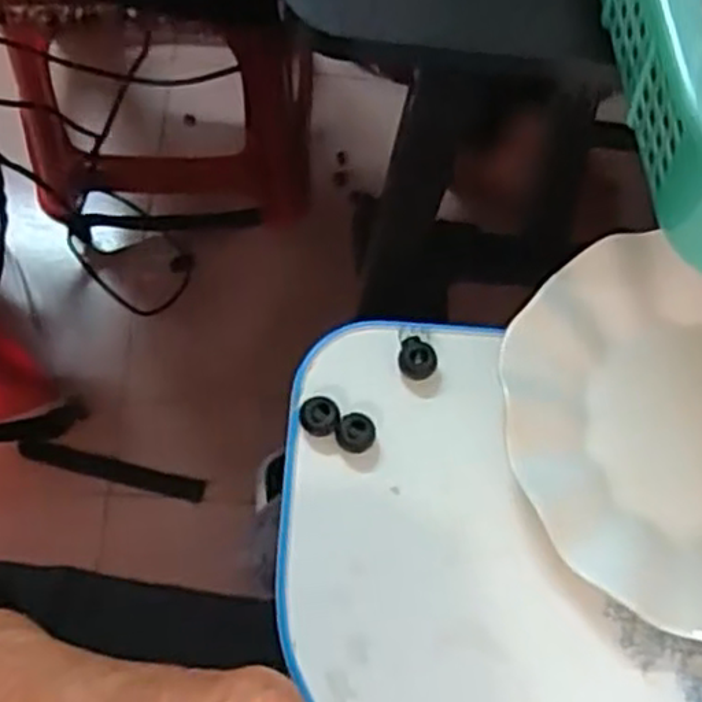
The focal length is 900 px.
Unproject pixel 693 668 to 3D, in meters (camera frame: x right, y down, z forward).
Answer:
(0.143, 0.133, 0.381)

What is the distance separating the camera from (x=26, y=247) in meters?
1.156

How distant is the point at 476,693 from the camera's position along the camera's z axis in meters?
0.370

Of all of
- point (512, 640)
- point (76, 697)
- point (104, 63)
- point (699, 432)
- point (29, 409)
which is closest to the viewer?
point (76, 697)

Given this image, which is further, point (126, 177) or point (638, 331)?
point (126, 177)

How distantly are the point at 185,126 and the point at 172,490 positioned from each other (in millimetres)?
508

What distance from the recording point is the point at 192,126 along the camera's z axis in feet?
4.025

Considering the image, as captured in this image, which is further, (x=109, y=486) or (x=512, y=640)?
(x=109, y=486)

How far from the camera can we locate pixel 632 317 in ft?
1.390

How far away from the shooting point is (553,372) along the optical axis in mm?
407

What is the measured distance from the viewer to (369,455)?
1.317 feet

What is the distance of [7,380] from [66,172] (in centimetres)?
24.5

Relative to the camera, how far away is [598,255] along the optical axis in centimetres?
42.2

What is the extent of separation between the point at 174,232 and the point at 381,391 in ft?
2.539

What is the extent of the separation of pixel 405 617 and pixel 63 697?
0.501ft

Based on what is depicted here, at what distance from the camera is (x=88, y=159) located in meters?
1.019

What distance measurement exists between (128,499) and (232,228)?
359mm

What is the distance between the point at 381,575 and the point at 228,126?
37.57 inches

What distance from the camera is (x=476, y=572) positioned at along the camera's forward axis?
38.1cm

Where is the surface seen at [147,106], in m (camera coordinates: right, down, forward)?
(-0.273, -0.329, 1.199)

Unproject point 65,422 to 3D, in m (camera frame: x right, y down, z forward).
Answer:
(-0.333, 0.084, 1.048)

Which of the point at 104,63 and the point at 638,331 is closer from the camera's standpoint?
the point at 638,331

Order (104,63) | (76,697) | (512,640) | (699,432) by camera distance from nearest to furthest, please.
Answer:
(76,697)
(512,640)
(699,432)
(104,63)
